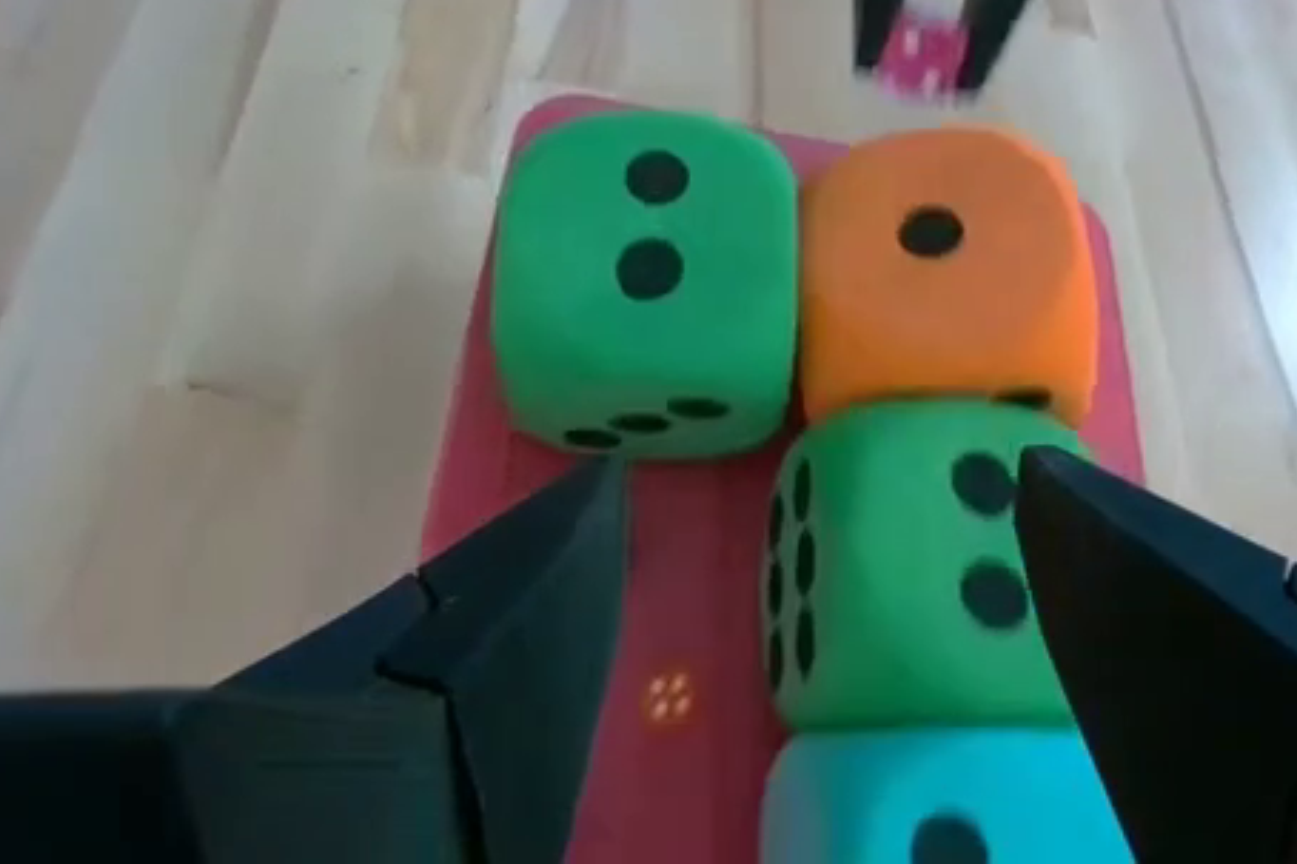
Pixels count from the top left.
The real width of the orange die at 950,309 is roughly 3.0 in.
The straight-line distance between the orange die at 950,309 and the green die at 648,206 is 3.2 in.
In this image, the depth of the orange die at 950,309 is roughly 9.4 in.
